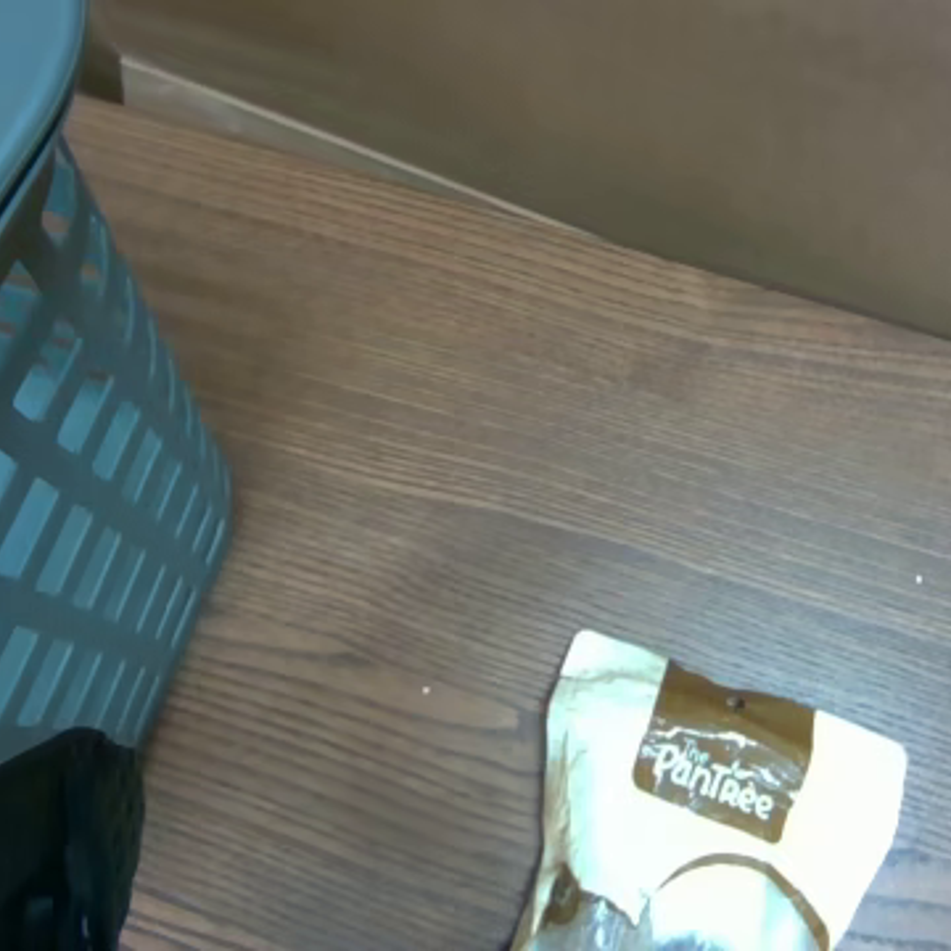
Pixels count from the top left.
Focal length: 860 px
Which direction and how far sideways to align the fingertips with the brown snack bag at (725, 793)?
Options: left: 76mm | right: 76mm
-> right: 76mm
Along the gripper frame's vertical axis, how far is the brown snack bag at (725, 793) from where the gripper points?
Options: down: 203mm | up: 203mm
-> down: 203mm
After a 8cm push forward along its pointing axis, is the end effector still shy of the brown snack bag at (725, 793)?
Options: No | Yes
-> Yes
